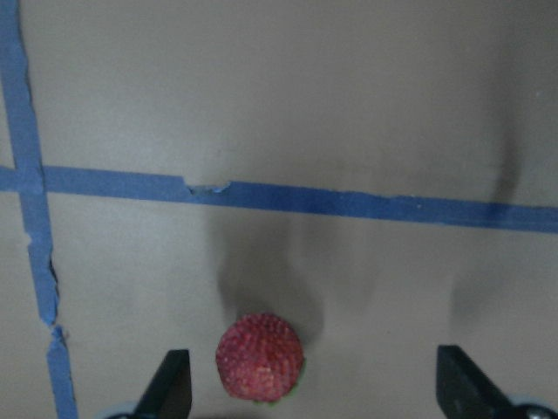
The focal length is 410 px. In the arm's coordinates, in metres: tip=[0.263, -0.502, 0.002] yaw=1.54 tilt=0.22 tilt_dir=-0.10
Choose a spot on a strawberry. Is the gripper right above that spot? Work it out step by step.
Strawberry: at (258, 357)
Where the gripper would land: (310, 345)
Error right in the picture ≈ -0.019 m
Error up in the picture ≈ 0.017 m (as if seen from straight overhead; perspective puts the point's pixel below the landing spot)
Picture right, in the arm's axes = (cos(yaw), sin(yaw)) = (cos(1.54), sin(1.54)) = (0.031, 1.000)
Picture up, in the arm's axes = (-sin(yaw), cos(yaw)) = (-1.000, 0.031)
Move = error right * picture right + error up * picture up = -0.019 * (0.031, 1.000) + 0.017 * (-1.000, 0.031) = (-0.018, -0.018) m
Target = tip + move = (0.263, -0.502) + (-0.018, -0.018) = (0.245, -0.520) m
Length of the move = sqrt((-0.018)^2 + (-0.018)^2) = 0.025 m
Lined up (within 0.02 m)? 0.025 >= 0.02, so no
